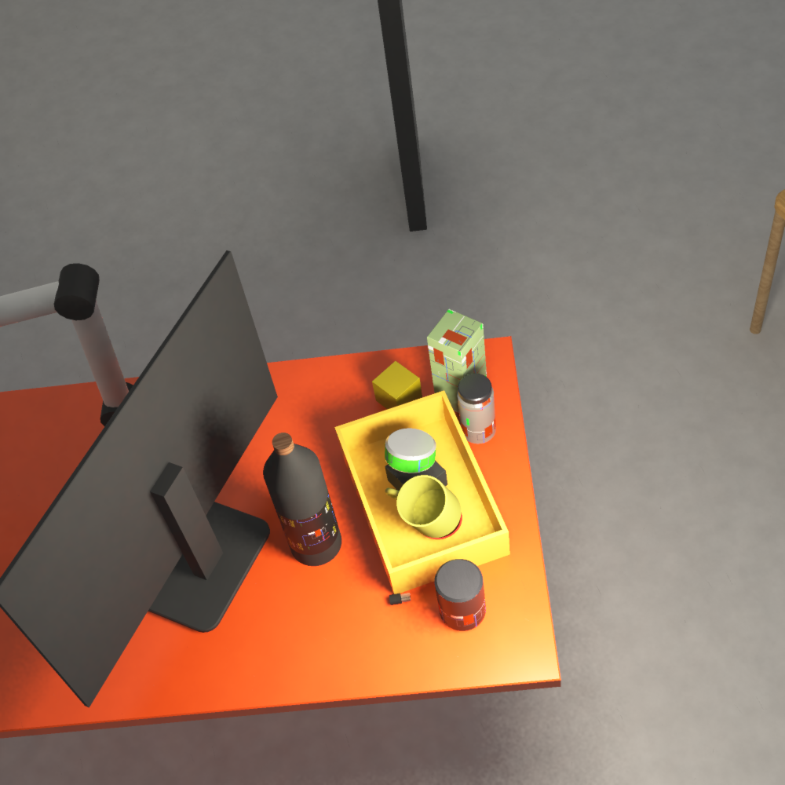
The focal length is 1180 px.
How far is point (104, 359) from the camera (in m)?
1.87
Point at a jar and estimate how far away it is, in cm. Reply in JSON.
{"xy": [476, 408], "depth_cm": 197.3}
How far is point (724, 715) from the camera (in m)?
2.44
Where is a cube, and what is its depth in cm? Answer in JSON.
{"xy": [396, 386], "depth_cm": 208.4}
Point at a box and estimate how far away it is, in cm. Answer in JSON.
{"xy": [455, 352], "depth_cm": 196.1}
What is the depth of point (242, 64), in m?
3.85
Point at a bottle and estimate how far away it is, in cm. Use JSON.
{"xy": [302, 502], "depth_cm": 179.6}
